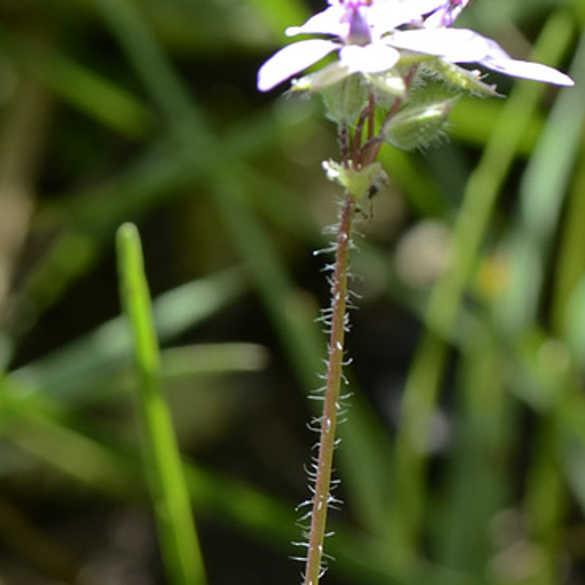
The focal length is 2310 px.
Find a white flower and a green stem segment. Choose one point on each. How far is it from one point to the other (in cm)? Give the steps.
White flower: pixel (397, 31), depth ≈ 10.4 cm
Green stem segment: pixel (309, 576), depth ≈ 10.2 cm
Offset in the image plane ≈ 2.5 cm
Depth offset = 10.4 - 10.2 = 0.2 cm
Total distance = √(offset in the image plane² + depth offset²) = √(2.5² + 0.2²) = 2.5 cm
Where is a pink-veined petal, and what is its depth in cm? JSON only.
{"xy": [473, 53], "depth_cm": 9.8}
